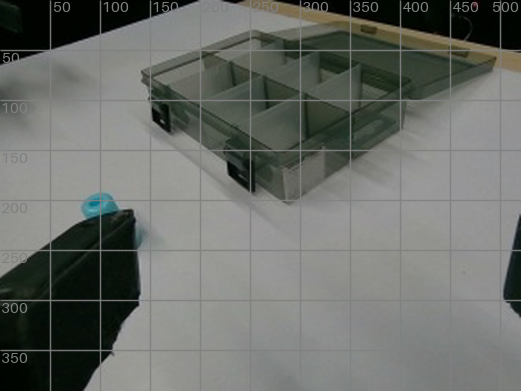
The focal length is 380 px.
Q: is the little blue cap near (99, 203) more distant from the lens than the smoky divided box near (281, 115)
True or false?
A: False.
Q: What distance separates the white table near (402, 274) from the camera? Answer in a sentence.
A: It's 19.7 centimetres away.
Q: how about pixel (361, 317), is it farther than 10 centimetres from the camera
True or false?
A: True.
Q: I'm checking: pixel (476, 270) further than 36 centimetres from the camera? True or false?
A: False.
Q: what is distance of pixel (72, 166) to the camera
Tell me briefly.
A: 32.6 centimetres or so.
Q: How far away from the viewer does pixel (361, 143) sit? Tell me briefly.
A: Around 27.1 centimetres.
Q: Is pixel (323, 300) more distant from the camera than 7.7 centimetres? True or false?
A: True.
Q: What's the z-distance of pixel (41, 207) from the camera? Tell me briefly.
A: Looks like 29.0 centimetres.
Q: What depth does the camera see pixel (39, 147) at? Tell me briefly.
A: Roughly 35.8 centimetres from the viewpoint.
